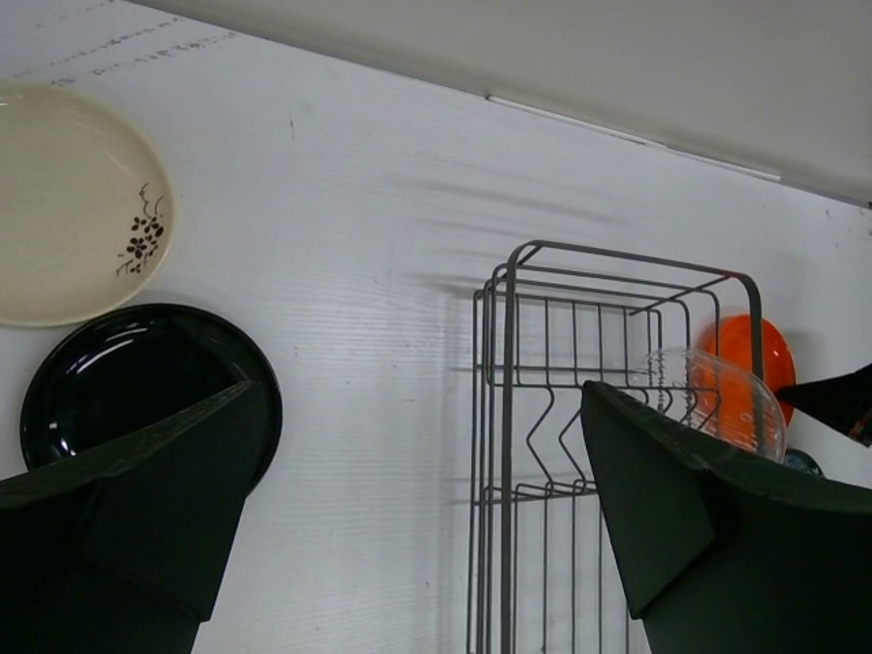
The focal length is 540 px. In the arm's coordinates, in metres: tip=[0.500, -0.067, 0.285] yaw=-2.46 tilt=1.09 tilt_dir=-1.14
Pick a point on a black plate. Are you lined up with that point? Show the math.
Black plate: at (143, 361)
Spot straight below the gripper: (282, 403)
Error right in the image: about -0.088 m
Error up in the image: about 0.026 m
Image right, in the arm's axes = (cos(yaw), sin(yaw)) = (cos(-2.46), sin(-2.46)) = (-0.777, -0.630)
Image up, in the arm's axes = (-sin(yaw), cos(yaw)) = (0.630, -0.777)
Move = error right * image right + error up * image up = -0.088 * (-0.777, -0.630) + 0.026 * (0.630, -0.777) = (0.085, 0.035) m
Goal = tip + move = (0.500, -0.067) + (0.085, 0.035) = (0.585, -0.032) m
Length of the move = sqrt(0.085^2 + 0.035^2) = 0.092 m
Lined up (within 0.02 m)? 0.092 >= 0.02, so no
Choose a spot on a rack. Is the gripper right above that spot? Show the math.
Rack: at (567, 314)
Spot straight below the gripper: (282, 403)
Error right in the image: about 0.261 m
Error up in the image: about 0.084 m
Image right, in the arm's axes = (cos(yaw), sin(yaw)) = (cos(-2.46), sin(-2.46)) = (-0.777, -0.630)
Image up, in the arm's axes = (-sin(yaw), cos(yaw)) = (0.630, -0.777)
Move = error right * image right + error up * image up = 0.261 * (-0.777, -0.630) + 0.084 * (0.630, -0.777) = (-0.150, -0.230) m
Goal = tip + move = (0.500, -0.067) + (-0.150, -0.230) = (0.350, -0.297) m
Length of the move = sqrt((-0.150)^2 + (-0.230)^2) = 0.275 m
Lined up (within 0.02 m)? 0.275 >= 0.02, so no
